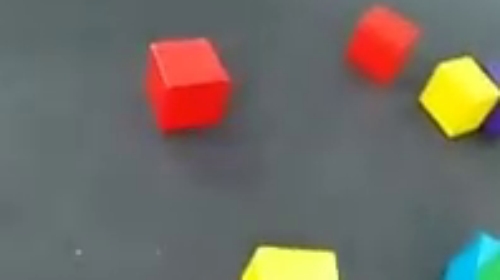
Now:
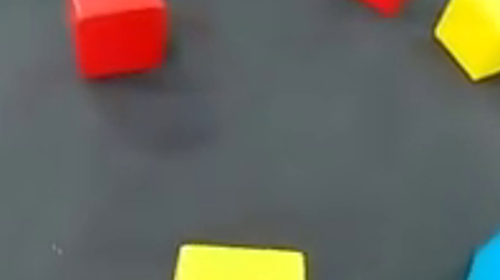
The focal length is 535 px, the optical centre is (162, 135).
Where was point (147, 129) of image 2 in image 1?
[213, 171]
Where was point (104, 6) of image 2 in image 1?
[186, 79]
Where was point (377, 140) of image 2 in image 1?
[377, 182]
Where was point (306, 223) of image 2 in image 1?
[327, 234]
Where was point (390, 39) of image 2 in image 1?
[383, 102]
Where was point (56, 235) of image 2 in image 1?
[154, 246]
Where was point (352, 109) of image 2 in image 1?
[358, 159]
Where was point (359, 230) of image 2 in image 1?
[366, 245]
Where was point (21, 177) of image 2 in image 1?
[123, 204]
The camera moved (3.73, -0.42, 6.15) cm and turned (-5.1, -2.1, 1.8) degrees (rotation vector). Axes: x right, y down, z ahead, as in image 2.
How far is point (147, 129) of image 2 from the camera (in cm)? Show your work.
Match in image 1: (213, 171)
Lens distortion: small
Without the rotation = (213, 171) rotated by (5.1, 2.1, -1.8) degrees = (233, 121)
Parallax in x = 233 - 147 = 86 px
Pixels from centre = 233 - 162 = 71 px
Depth = (focal length * move right - pixels from centre * move ahead) / parallax = (535 * 3.73 - 71 * 6.15) / 86 = (1995.55 - 436.65) / 86 = 1558.9 / 86 = 18.1 cm
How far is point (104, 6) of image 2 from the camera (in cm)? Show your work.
Match in image 1: (186, 79)
Lens distortion: small
Without the rotation = (186, 79) rotated by (5.1, 2.1, -1.8) degrees = (204, 29)
Parallax in x = 204 - 104 = 100 px
Pixels from centre = 204 - 162 = 42 px
Depth = (focal length * move right - pixels from centre * move ahead) / parallax = (535 * 3.73 - 42 * 6.15) / 100 = (1995.55 - 258.3) / 100 = 1737.25 / 100 = 17.4 cm
